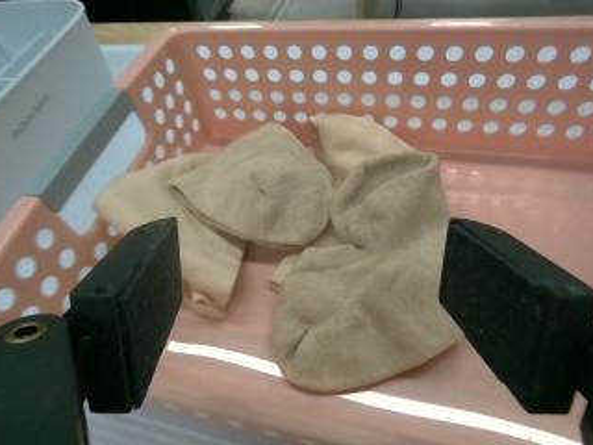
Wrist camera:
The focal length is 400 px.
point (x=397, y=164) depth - 227 millimetres
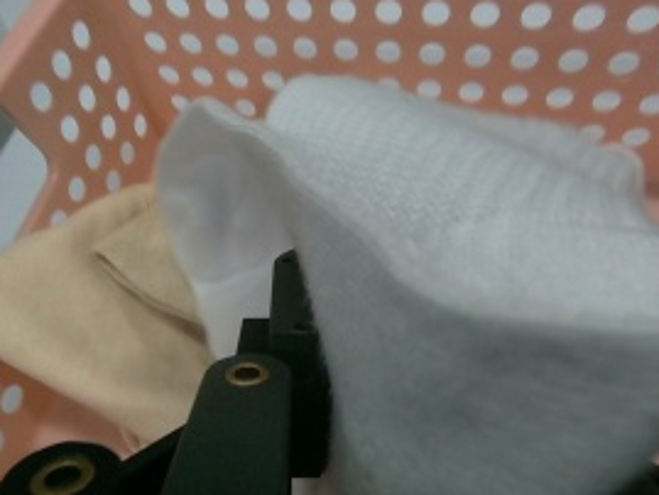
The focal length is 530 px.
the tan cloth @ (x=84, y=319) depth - 162 millimetres
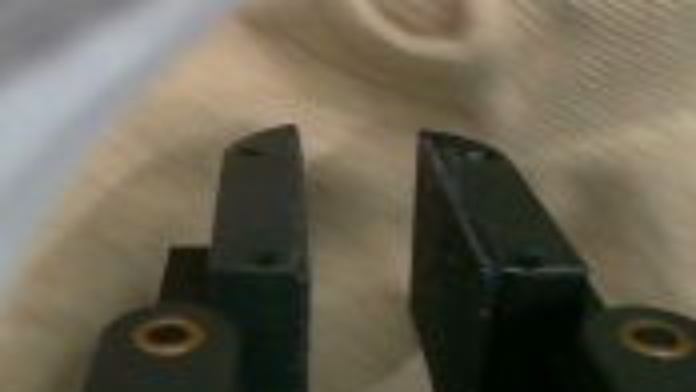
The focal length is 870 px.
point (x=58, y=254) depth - 107 millimetres
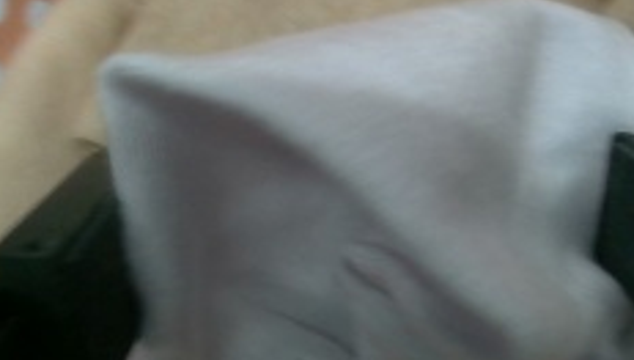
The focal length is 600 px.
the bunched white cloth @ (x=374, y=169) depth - 82 millimetres
